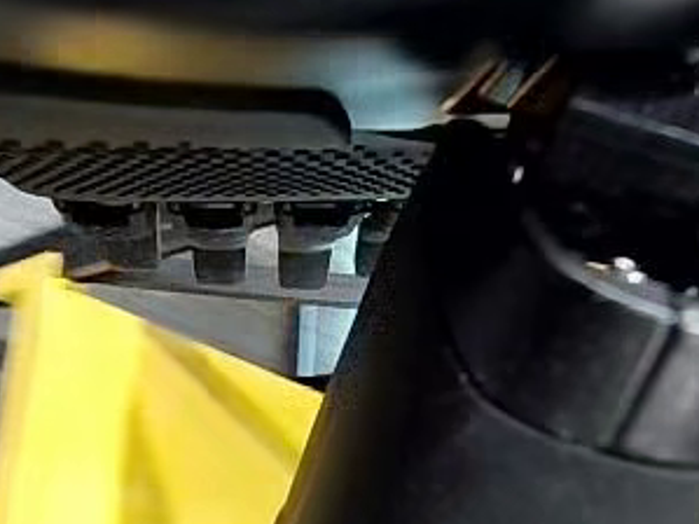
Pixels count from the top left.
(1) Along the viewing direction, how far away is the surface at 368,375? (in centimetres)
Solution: 8.8
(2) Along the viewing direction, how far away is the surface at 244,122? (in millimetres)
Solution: 71
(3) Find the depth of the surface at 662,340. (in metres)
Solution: 0.069
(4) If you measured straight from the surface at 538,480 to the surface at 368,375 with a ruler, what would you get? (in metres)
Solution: 0.023
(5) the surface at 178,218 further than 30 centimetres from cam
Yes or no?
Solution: no
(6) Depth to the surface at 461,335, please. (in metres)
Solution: 0.077
